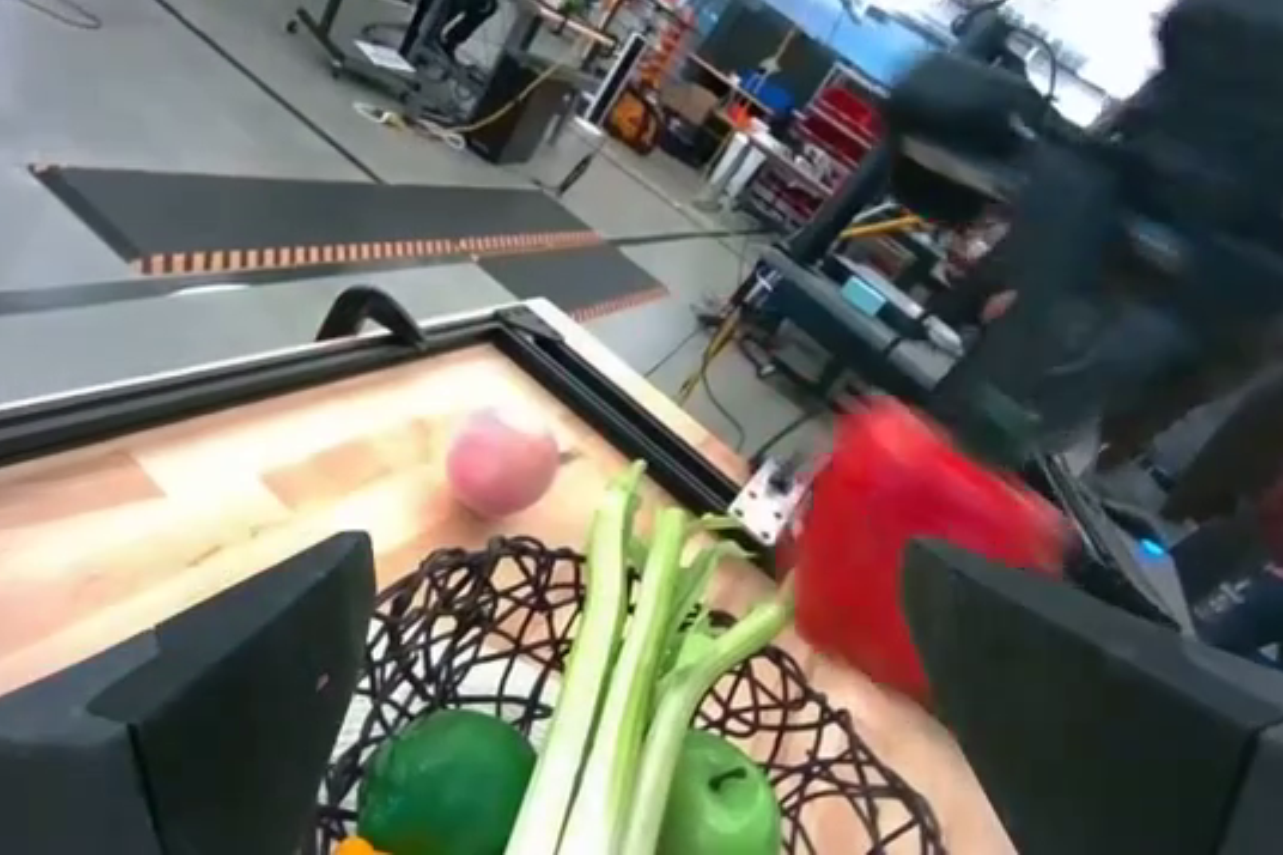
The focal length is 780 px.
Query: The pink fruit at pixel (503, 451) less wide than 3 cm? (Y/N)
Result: N.
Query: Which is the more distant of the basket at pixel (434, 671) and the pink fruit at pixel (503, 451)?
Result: The pink fruit.
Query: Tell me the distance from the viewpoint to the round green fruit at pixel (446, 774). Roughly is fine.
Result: About 29 cm.
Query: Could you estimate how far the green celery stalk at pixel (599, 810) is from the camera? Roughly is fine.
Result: About 28 cm.
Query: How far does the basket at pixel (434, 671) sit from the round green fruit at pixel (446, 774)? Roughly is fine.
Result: About 8 cm.
